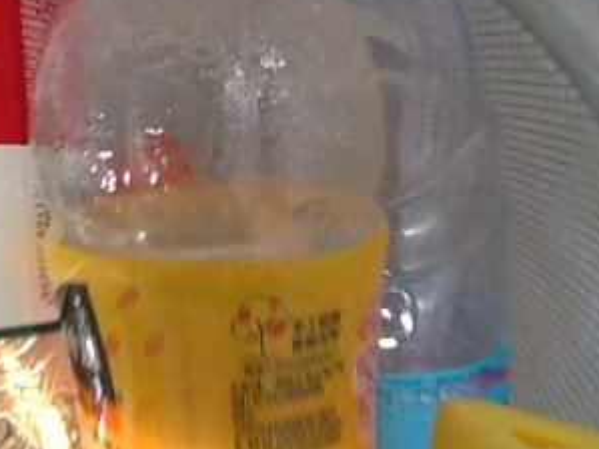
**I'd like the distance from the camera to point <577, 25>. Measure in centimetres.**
Close to 19.1 centimetres.

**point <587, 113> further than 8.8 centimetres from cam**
yep

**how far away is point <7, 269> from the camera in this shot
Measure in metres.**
0.146 metres from the camera.

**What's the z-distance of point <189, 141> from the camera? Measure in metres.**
0.124 metres.

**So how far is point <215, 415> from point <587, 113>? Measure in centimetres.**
That's roughly 11.7 centimetres.

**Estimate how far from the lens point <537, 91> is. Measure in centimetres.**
It's roughly 20.1 centimetres from the lens.

